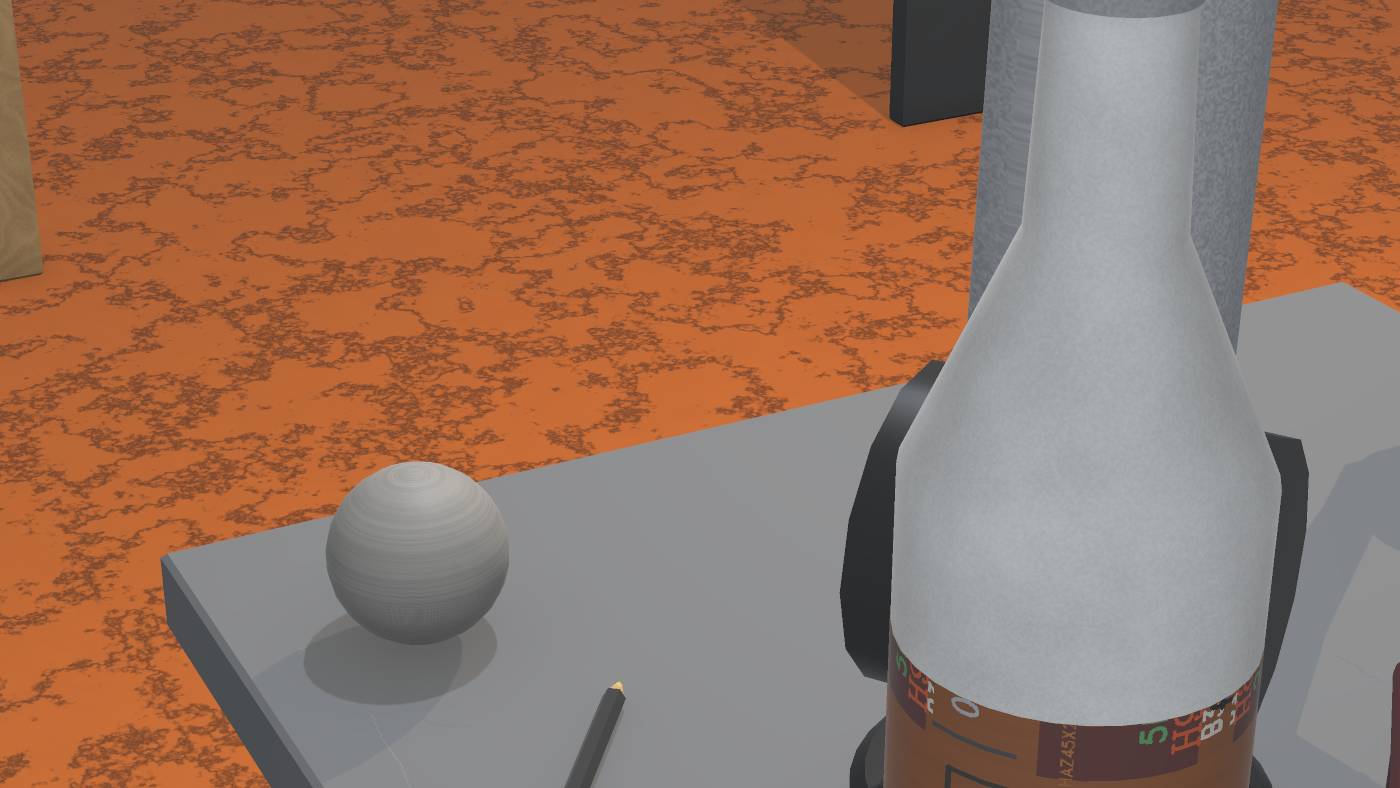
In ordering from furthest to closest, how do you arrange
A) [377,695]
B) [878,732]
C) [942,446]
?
[377,695] > [878,732] > [942,446]

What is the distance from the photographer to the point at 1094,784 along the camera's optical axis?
503 mm

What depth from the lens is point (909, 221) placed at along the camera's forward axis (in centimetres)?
309.6

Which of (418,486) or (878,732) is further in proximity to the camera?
(418,486)

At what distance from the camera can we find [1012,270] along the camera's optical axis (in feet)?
1.612

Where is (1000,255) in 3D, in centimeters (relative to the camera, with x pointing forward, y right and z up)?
(60.6, 7.0, 3.2)

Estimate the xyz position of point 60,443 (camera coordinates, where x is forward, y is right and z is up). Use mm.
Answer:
(2569, -635, -49)

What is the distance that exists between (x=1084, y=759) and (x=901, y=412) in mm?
160

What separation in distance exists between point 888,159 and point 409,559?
2552mm

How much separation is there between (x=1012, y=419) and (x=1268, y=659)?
0.676ft

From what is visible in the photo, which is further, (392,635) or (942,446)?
(392,635)

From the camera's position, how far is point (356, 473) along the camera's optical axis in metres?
2.512

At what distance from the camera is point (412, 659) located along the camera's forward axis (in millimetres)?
802

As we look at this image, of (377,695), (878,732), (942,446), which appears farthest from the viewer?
(377,695)

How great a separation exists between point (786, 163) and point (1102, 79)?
9.233 feet

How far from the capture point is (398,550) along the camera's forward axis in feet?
2.546

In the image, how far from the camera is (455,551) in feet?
2.558

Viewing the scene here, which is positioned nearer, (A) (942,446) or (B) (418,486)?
(A) (942,446)

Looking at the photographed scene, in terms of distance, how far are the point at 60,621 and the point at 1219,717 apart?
188.0cm

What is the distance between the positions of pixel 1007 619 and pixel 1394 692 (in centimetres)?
9.7

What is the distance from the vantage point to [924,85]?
3374 mm

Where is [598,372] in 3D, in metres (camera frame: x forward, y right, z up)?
(2.717, -0.107, 0.023)

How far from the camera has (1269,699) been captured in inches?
30.78
